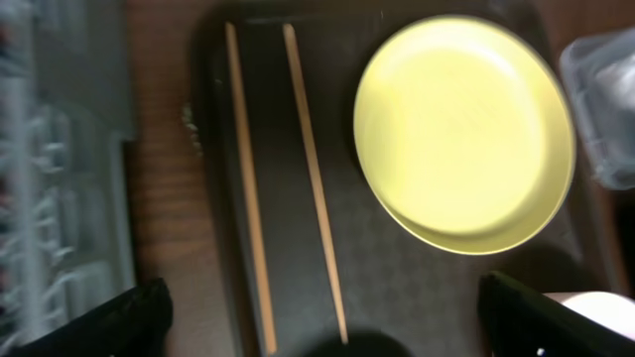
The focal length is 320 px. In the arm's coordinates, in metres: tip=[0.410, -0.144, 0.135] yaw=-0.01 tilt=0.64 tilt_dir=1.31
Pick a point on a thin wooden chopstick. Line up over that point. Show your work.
Thin wooden chopstick: at (290, 33)
Spot straight below the gripper: (282, 256)
Gap right in the image ≈ 0.000 m
Gap up in the image ≈ 0.169 m
Image right, in the arm's axes = (cos(yaw), sin(yaw)) = (cos(-0.01), sin(-0.01)) = (1.000, -0.010)
Image up, in the arm's axes = (-sin(yaw), cos(yaw)) = (0.010, 1.000)
Move = gap right * image right + gap up * image up = 0.000 * (1.000, -0.010) + 0.169 * (0.010, 1.000) = (0.002, 0.169) m
Target = tip + move = (0.410, -0.144) + (0.002, 0.169) = (0.412, 0.025) m
Length of the move = sqrt(0.002^2 + 0.169^2) = 0.169 m
Lined up before the move (within 0.02 m)? 0.169 >= 0.02, so no
